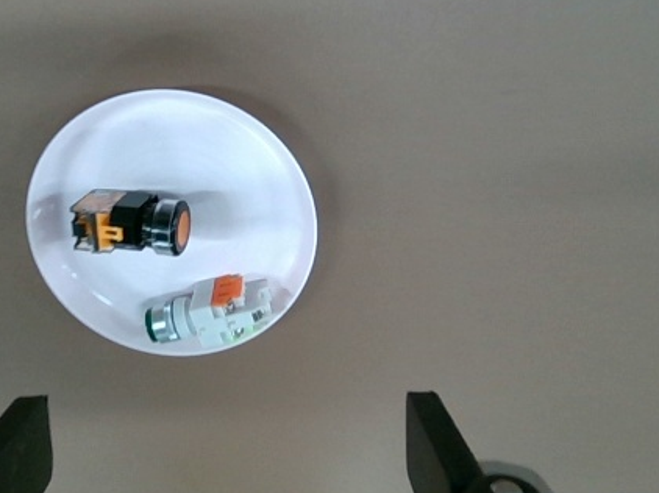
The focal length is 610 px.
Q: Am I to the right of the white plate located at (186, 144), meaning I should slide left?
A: Yes.
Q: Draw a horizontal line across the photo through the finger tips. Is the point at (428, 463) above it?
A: No.
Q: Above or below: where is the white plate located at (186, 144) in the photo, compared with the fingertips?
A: Above.
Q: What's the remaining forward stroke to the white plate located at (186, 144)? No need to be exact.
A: Around 9 inches.
